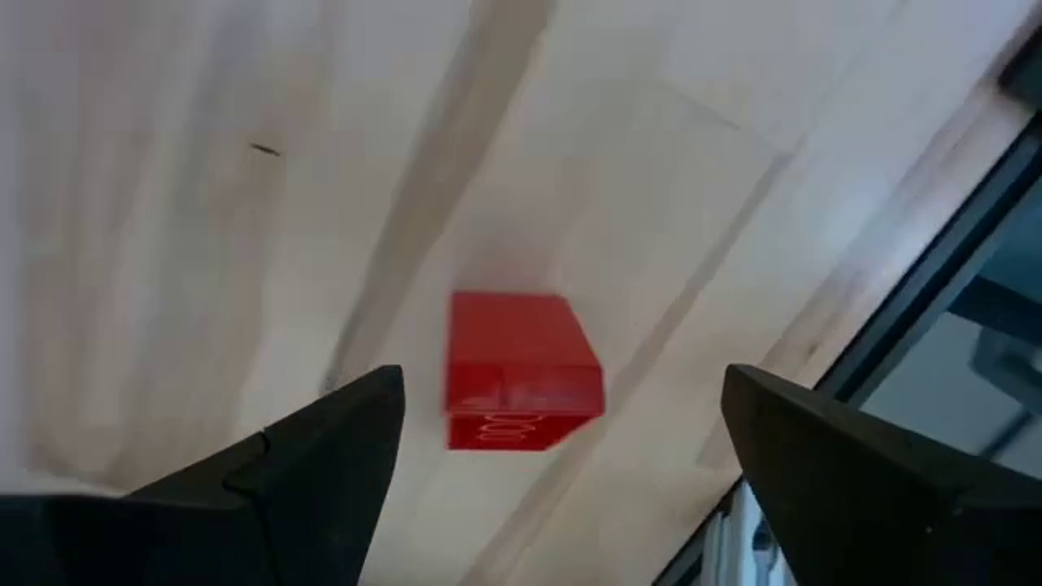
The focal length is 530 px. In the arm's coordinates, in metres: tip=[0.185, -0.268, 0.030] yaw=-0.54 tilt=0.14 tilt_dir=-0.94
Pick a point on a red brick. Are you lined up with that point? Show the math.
Red brick: pixel (520, 371)
Going straight down, the gripper lands at: (573, 390)
Error right in the picture ≈ -0.010 m
Error up in the picture ≈ 0.005 m
Picture right, in the arm's axes = (cos(yaw), sin(yaw)) = (cos(-0.54), sin(-0.54)) = (0.858, -0.514)
Picture up, in the arm's axes = (-sin(yaw), cos(yaw)) = (0.514, 0.858)
Move = error right × picture right + error up × picture up = -0.010 × (0.858, -0.514) + 0.005 × (0.514, 0.858) = (-0.006, 0.009) m
Goal = tip + move = (0.185, -0.268) + (-0.006, 0.009) = (0.179, -0.259) m
Length of the move = √((-0.006)² + 0.009²) = 0.011 m
Lined up (within 0.02 m)? 0.011 < 0.02, so yes
